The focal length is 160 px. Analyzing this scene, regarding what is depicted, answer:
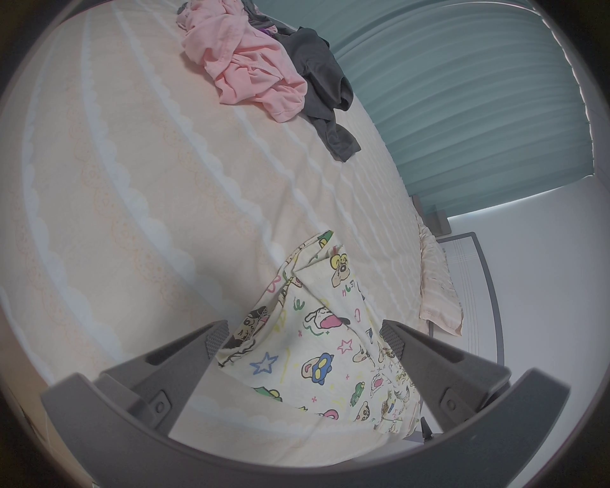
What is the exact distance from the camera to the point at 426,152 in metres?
1.058

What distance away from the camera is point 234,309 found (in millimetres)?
125

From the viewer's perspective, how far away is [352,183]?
337mm

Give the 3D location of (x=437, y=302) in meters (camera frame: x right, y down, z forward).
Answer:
(0.643, 0.282, 0.637)

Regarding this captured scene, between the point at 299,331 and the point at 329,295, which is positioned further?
the point at 329,295

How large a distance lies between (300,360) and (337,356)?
0.067 meters

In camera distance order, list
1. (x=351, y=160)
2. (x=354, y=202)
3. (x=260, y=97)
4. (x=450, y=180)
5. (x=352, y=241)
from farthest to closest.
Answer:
(x=450, y=180), (x=351, y=160), (x=354, y=202), (x=352, y=241), (x=260, y=97)

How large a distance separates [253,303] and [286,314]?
0.031 m

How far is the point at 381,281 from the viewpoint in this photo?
1.100 feet

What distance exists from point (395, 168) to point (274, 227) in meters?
1.116

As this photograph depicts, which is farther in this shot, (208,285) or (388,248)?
(388,248)

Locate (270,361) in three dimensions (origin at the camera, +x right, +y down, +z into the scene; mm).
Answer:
(-28, 95, 114)

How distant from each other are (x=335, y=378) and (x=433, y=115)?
1622 mm

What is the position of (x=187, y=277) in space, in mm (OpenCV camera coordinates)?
(-86, 25, 104)

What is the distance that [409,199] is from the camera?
104.2 centimetres

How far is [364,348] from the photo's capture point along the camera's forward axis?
0.716 ft

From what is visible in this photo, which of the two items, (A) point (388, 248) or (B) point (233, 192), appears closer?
(B) point (233, 192)

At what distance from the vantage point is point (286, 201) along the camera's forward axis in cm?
18.9

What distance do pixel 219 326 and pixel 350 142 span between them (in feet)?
1.252

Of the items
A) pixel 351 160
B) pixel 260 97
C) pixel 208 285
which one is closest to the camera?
pixel 208 285

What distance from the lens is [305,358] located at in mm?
147

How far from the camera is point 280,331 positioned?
12.7cm

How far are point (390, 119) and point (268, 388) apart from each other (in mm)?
1584
